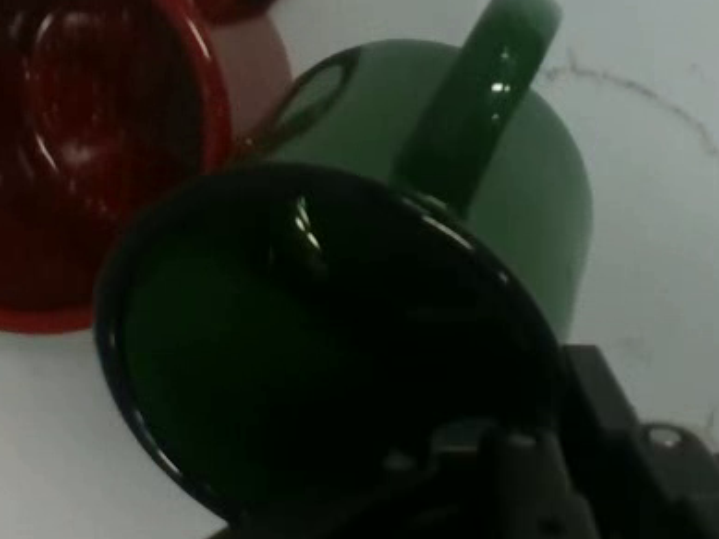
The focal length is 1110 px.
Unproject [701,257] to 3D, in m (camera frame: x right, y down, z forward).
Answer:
(0.098, -0.004, 0.323)

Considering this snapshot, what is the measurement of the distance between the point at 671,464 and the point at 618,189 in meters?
0.198

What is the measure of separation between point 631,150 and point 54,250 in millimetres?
164

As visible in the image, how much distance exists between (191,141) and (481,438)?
0.205 meters

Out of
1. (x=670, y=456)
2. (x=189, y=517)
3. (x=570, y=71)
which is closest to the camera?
(x=670, y=456)

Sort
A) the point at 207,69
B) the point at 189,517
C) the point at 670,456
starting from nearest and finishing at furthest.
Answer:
the point at 670,456 < the point at 207,69 < the point at 189,517

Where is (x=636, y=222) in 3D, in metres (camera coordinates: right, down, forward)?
(0.080, -0.014, 0.324)

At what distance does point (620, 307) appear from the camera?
1.086 ft

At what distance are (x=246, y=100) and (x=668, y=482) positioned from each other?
0.160 meters

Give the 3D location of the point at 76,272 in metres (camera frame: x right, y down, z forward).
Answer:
(-0.075, 0.001, 0.296)

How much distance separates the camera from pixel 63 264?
29.8cm

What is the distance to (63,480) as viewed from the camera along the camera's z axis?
380 millimetres

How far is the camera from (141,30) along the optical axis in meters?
0.322

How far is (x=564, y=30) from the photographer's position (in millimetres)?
314

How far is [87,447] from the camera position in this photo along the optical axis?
37.5 centimetres

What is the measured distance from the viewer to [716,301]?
326 millimetres

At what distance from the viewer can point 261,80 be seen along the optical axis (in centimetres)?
28.4

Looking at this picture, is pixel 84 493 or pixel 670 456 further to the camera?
pixel 84 493

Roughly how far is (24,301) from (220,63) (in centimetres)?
8.0

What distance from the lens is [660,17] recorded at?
1.015 feet

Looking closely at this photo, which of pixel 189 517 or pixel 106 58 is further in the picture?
pixel 189 517

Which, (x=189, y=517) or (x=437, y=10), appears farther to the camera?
(x=189, y=517)
